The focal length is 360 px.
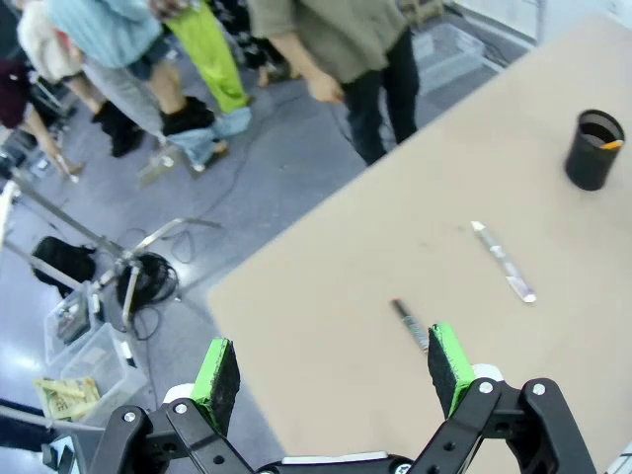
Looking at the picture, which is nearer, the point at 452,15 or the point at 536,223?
the point at 536,223

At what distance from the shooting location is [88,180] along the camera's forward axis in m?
2.726

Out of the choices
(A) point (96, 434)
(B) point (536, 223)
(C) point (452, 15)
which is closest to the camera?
(B) point (536, 223)

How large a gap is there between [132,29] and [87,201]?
178.4 centimetres

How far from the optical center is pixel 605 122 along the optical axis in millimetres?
381

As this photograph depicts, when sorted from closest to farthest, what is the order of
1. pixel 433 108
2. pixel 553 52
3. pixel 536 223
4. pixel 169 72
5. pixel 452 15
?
pixel 536 223
pixel 553 52
pixel 169 72
pixel 433 108
pixel 452 15

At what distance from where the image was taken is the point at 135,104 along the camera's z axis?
215.6 cm

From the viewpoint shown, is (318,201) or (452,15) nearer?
(318,201)

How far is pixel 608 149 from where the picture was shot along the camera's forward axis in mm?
353

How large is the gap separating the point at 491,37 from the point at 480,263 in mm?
2192

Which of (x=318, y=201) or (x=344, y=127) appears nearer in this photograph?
(x=318, y=201)

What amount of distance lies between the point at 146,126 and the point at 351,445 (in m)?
2.573

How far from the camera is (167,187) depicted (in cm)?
220.8

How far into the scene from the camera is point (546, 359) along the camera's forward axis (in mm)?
362

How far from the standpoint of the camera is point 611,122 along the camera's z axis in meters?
0.374

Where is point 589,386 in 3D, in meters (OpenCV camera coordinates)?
(0.338, 0.179, 0.323)

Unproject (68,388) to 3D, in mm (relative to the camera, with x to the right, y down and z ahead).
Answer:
(-1307, 778, 1464)

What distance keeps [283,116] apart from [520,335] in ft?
6.629

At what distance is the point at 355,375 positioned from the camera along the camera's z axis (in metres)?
0.440

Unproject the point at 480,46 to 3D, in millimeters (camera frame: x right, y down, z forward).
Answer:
(958, -1131, 1710)

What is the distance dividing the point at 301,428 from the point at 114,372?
5.696 ft

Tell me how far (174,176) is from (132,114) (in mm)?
597

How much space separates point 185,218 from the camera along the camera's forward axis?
5.624ft
